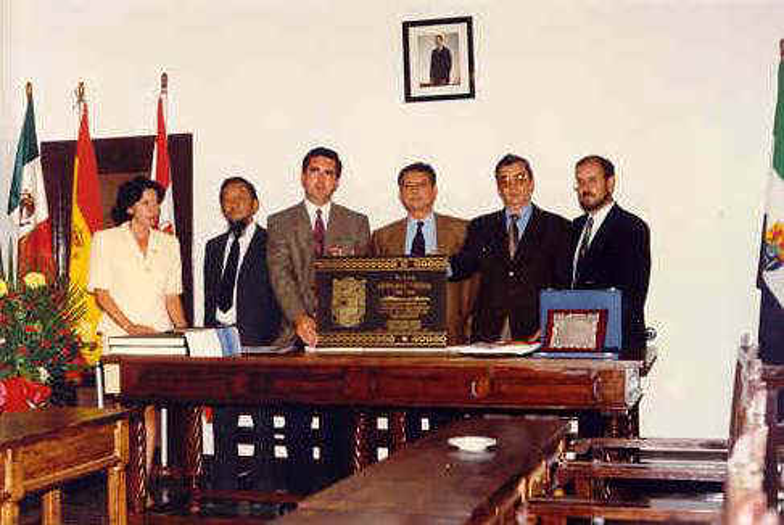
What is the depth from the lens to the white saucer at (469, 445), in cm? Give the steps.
Opposite edges: (447, 443), (497, 443)
Real size parallel to the image plane ≈ 13.9 cm
Size in pixels = 497 - 447 = 50 px
Focal length ≈ 1040 px
Distance from the camera = focal length × real size / size in pixels = 1040 × 13.9 / 50 = 289.1 cm
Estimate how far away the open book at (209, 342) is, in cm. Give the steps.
Opposite edges: (186, 343), (240, 341)
Real size parallel to the image plane ≈ 25.1 cm
Size in pixels = √((240 - 186)² + (343 - 341)²) = 54 px
Distance from the camera = focal length × real size / size in pixels = 1040 × 25.1 / 54 = 483.4 cm
